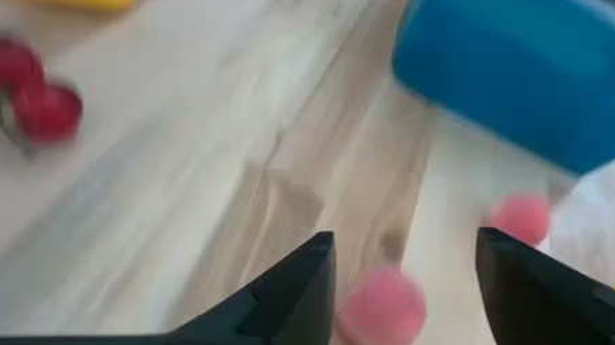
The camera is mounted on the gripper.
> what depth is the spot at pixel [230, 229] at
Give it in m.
0.188 m.
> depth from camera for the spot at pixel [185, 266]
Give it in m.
Somewhere near 0.173 m.
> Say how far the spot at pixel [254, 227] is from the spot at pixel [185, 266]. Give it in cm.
Estimated: 3.2 cm.
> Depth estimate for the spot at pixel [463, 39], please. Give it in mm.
Roughly 249 mm from the viewpoint.
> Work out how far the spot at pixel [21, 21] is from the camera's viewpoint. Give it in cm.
I'd say 21.2 cm.
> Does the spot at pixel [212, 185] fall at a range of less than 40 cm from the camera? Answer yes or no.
yes
